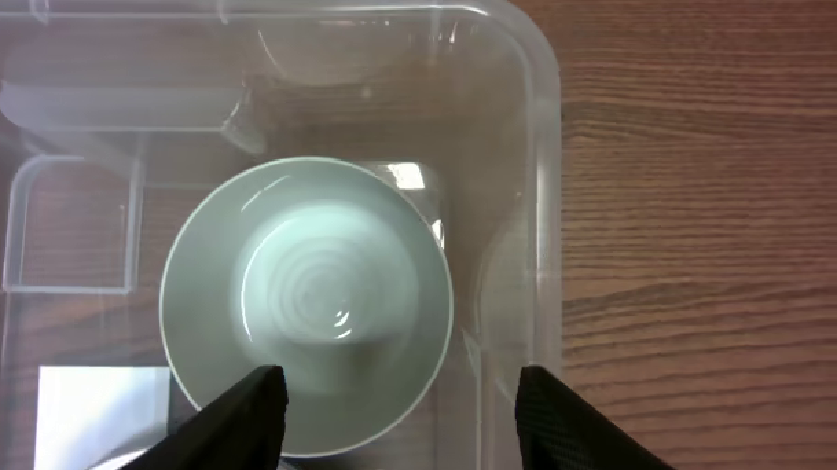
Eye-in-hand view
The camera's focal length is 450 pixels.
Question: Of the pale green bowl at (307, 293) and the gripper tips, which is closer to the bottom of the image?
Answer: the gripper tips

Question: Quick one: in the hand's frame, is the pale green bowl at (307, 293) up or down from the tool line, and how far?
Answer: 0.055 metres down

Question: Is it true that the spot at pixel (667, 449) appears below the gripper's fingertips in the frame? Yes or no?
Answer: yes

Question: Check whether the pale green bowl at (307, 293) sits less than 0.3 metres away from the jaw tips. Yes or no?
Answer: yes

